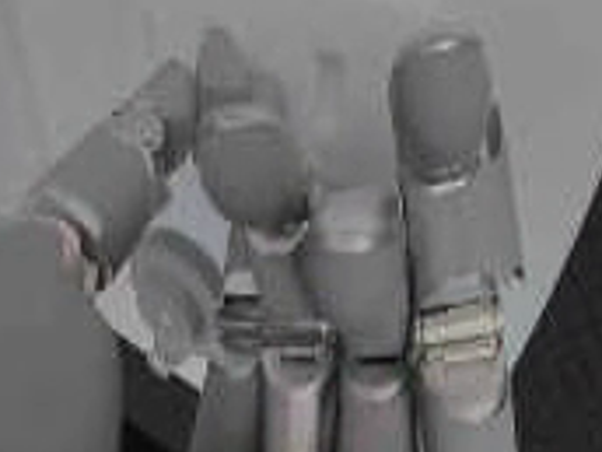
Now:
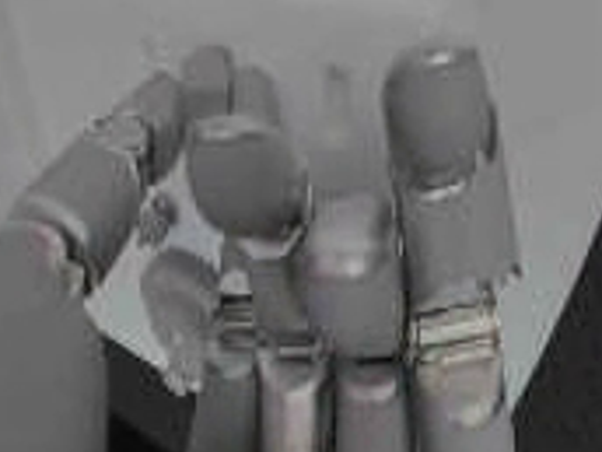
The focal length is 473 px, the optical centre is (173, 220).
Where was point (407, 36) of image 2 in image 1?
[407, 26]
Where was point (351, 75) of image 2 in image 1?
[345, 62]
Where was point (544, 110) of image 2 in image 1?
[532, 111]
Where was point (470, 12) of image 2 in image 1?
[464, 9]
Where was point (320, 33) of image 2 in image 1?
[316, 20]
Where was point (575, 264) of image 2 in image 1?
[558, 266]
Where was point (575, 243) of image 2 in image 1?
[559, 245]
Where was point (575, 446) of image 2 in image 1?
[552, 450]
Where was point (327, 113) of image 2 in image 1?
[320, 100]
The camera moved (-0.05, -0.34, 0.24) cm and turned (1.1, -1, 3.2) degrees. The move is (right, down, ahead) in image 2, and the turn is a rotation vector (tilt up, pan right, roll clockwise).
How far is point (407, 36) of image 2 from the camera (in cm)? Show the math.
In image 1: (407, 26)
Lens distortion: too large to triangulate
Depth by eye ~ 10.3 cm
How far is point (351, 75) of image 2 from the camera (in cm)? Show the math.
In image 1: (345, 62)
Lens distortion: too large to triangulate
Depth by eye ~ 11.7 cm
